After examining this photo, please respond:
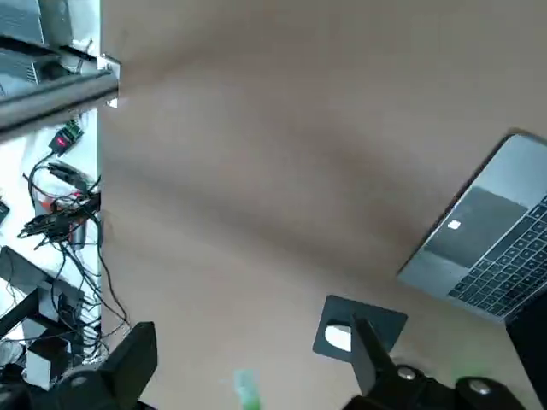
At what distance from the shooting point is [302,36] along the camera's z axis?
43.9 centimetres

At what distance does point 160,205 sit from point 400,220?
1.504 feet

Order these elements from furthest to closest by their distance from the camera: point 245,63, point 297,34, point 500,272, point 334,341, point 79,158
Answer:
point 334,341 → point 79,158 → point 500,272 → point 245,63 → point 297,34

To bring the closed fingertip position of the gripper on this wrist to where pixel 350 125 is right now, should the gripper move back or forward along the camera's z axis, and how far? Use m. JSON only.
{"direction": "forward", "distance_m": 0.328}

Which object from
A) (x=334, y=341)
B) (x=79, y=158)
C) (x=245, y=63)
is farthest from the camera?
(x=334, y=341)

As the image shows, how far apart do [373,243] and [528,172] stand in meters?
0.246

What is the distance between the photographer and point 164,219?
691 mm

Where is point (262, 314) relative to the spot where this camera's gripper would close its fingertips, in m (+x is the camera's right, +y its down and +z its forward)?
(-0.019, 0.196, 0.610)

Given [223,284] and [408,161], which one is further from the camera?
[223,284]

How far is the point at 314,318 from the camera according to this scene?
2.380 feet

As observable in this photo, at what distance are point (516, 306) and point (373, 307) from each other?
24.1 cm

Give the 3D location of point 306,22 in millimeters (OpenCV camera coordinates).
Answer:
(41, -240, 429)

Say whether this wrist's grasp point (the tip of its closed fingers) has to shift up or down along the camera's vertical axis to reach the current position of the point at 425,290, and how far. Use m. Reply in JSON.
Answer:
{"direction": "down", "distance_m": 0.099}

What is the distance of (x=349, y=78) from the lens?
0.451m

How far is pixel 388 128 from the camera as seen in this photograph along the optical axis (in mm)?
471

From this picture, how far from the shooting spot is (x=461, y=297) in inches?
23.05

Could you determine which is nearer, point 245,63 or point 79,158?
point 245,63

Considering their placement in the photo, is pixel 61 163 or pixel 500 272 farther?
pixel 61 163

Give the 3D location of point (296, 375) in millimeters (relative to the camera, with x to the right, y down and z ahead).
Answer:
(56, 443, 862)

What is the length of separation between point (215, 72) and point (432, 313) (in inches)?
22.74

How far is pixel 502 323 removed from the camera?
1.945ft

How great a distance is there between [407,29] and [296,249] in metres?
0.400

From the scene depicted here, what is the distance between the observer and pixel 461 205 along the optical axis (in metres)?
0.495

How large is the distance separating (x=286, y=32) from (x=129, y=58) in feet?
0.852

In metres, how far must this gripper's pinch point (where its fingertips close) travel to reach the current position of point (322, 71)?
0.392

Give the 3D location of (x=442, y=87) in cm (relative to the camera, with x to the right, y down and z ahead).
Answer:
(21.7, -15.4, 42.6)

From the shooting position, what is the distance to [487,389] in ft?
0.283
